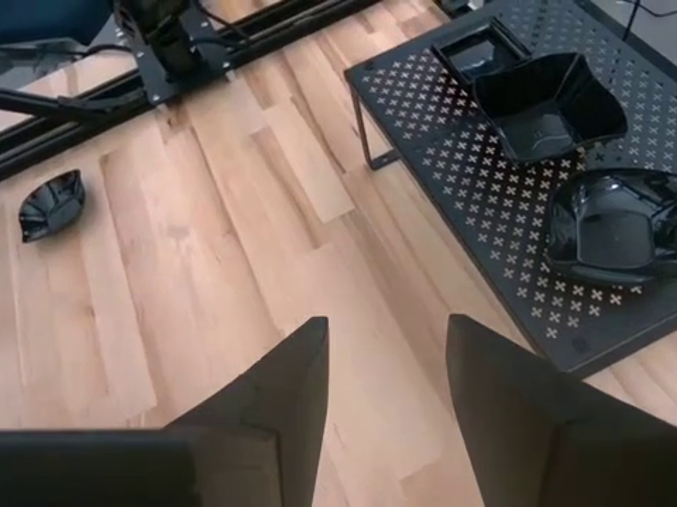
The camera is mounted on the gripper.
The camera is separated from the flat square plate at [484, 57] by 39.9 centimeters.
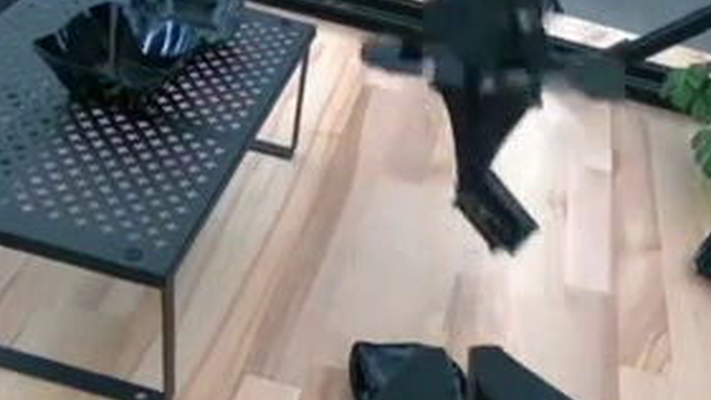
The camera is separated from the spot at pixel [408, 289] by 66.2 centimeters.
